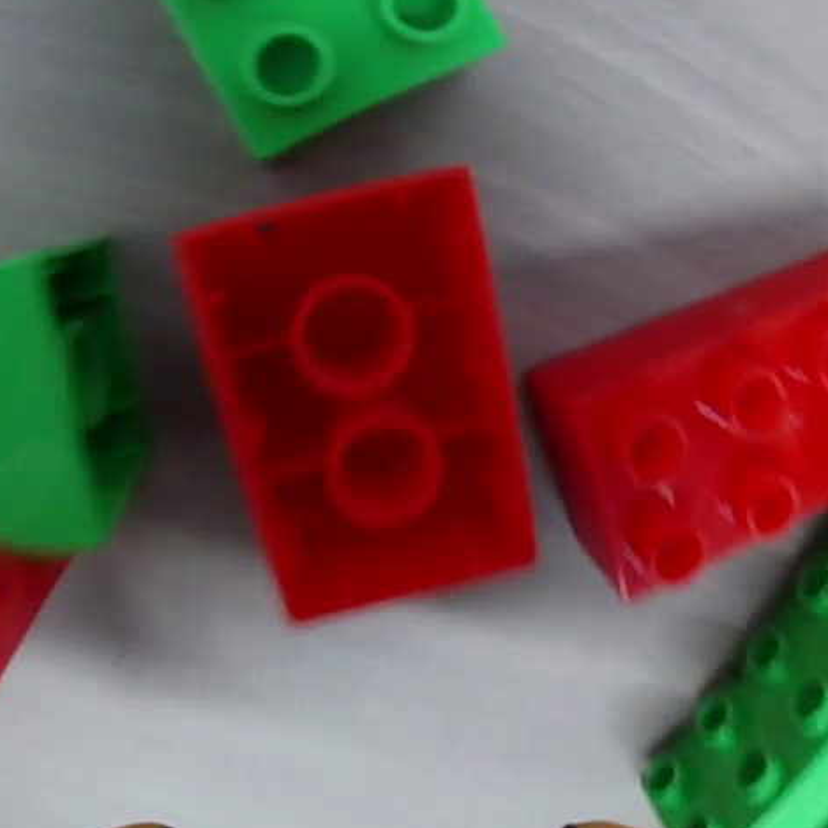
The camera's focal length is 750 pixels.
To put a marker next to the upside-down red brick near (361, 391) on the side farthest from the long red brick near (740, 431), should it go on the left or right of the upside-down red brick near (361, 391) in the photo? Left
To protect a centred gripper from the long red brick near (740, 431), on which side should a bumper pad go, left or right? Right
